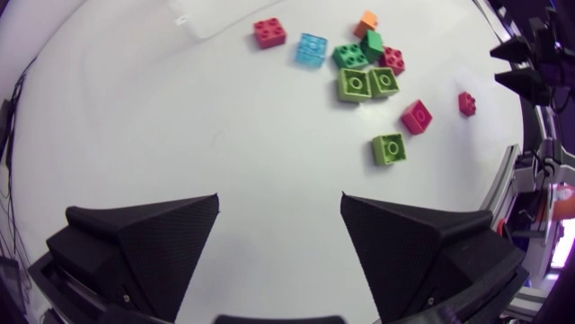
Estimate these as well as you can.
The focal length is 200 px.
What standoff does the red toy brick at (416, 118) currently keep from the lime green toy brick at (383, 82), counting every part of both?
Roughly 0.024 m.
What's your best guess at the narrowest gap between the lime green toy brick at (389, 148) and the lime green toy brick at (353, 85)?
Roughly 0.042 m.
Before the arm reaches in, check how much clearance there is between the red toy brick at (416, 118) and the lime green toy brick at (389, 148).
Roughly 0.028 m.
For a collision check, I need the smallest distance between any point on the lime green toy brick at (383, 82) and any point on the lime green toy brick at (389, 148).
Roughly 0.046 m.
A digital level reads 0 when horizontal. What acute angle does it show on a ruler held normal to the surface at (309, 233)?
Roughly 90 deg.
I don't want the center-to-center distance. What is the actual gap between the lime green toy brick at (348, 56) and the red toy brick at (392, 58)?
Roughly 0.029 m.
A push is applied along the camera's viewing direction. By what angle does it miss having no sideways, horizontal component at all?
Roughly 8 deg.
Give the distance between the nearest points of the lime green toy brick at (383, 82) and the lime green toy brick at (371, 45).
Roughly 0.015 m.
